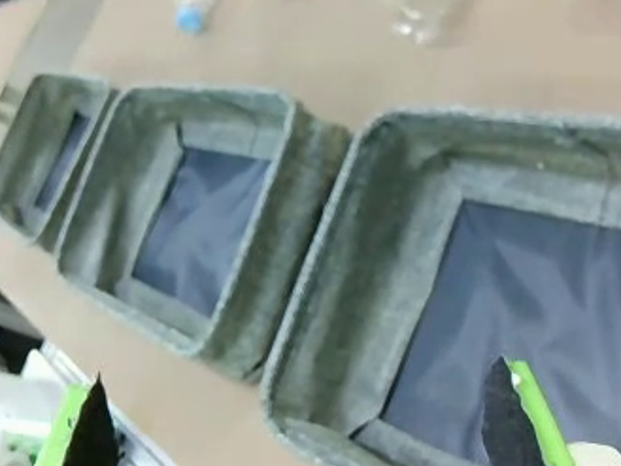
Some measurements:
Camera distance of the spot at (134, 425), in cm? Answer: 64.1 centimetres.
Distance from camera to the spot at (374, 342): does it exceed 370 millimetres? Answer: Yes.
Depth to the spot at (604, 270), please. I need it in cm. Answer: 38.6 centimetres.
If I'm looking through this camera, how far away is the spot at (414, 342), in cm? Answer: 45.9 centimetres.
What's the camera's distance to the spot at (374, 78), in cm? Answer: 59.0 centimetres.
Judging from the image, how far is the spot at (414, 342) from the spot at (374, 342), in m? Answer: 0.028 metres.
